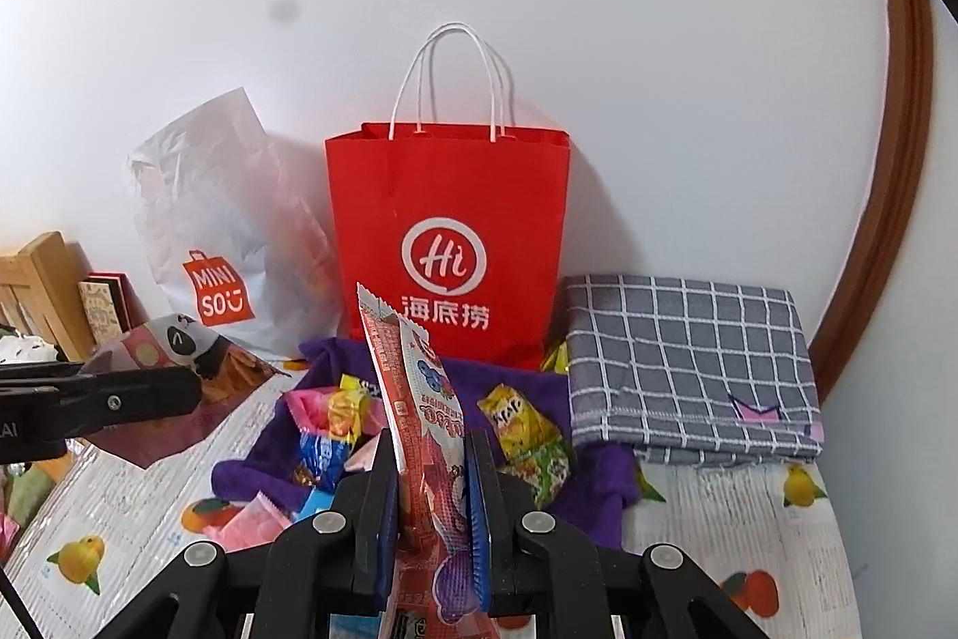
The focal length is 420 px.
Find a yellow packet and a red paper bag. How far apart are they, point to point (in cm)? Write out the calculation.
Yellow packet: pixel (528, 437), depth ≈ 37.5 cm
Red paper bag: pixel (453, 239), depth ≈ 38.5 cm
Gap in the image plane ≈ 19.7 cm
Depth gap = 38.5 - 37.5 = 1.0 cm
Total distance = √(gap in the image plane² + depth gap²) = √(19.7² + 1.0²) = 19.7 cm
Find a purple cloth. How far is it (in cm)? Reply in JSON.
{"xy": [589, 485], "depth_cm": 35.1}
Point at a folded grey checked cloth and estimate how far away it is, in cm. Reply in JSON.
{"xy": [692, 362], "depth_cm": 41.3}
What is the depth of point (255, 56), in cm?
39.7
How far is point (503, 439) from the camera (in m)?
0.382
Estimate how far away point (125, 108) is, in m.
0.458
